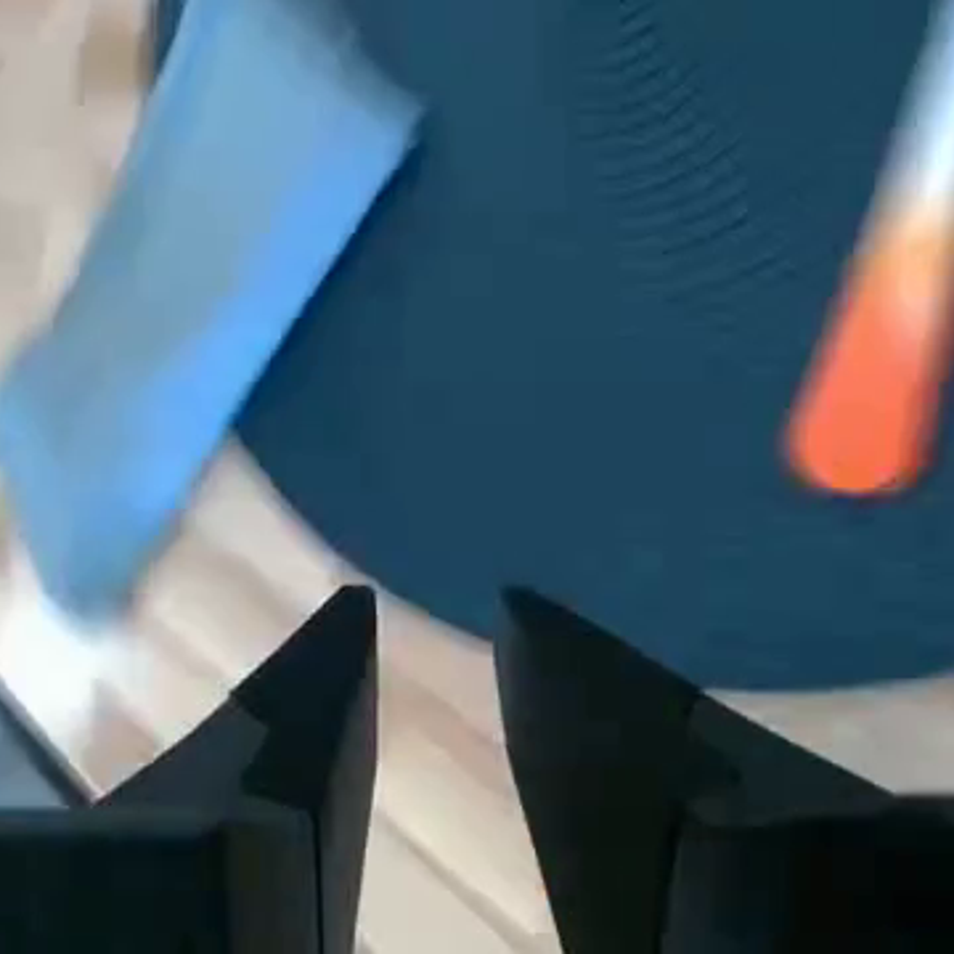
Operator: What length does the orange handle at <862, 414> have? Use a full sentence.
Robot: The maximum extent of the orange handle at <862, 414> is roughly 5.3 cm.
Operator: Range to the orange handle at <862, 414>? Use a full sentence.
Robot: The z-distance from the camera to the orange handle at <862, 414> is 16.9 cm.
